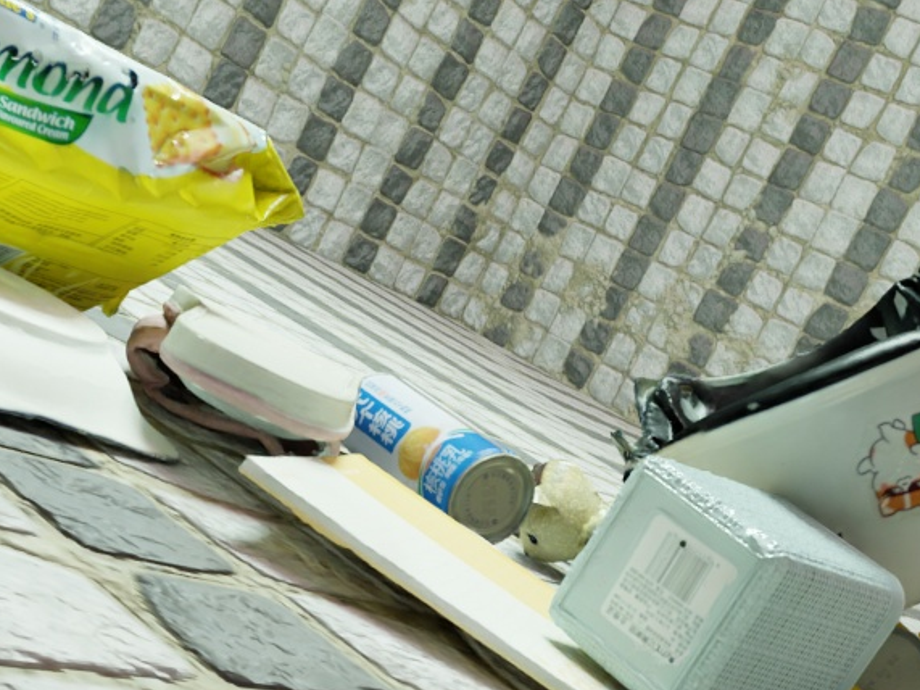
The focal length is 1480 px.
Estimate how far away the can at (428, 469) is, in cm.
80.6
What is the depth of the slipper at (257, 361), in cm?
70.6
